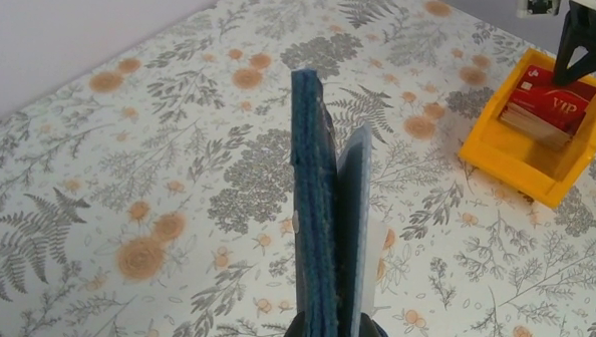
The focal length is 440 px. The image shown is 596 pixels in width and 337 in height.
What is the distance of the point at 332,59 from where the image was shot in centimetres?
62.9

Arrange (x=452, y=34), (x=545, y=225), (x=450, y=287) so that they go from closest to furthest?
1. (x=450, y=287)
2. (x=545, y=225)
3. (x=452, y=34)

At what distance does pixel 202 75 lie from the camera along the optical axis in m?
0.594

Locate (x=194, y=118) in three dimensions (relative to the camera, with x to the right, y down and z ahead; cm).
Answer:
(-12.7, -6.1, 54.5)

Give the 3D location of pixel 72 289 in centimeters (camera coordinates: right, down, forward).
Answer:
(-20.6, 11.1, 40.7)

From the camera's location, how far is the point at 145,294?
0.407 metres

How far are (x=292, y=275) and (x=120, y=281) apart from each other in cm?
16.1

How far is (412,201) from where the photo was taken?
483 mm

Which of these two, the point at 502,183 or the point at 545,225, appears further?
the point at 502,183

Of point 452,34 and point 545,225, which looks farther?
point 452,34

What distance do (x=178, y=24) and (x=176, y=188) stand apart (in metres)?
0.299

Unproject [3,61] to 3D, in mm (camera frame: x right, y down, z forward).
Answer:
(-325, -118, 501)

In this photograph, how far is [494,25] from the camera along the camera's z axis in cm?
77.8

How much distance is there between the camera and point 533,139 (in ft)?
1.792

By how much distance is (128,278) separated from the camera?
1.366 ft

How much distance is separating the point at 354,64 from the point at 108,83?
331mm

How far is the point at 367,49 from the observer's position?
0.648 m

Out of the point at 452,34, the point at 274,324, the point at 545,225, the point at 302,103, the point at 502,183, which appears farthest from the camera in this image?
the point at 452,34

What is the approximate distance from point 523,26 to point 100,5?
0.659 m

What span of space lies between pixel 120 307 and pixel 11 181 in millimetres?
198

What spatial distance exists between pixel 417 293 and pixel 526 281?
0.118 meters

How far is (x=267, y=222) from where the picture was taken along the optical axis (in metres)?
0.460

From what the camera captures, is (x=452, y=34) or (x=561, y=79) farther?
(x=452, y=34)
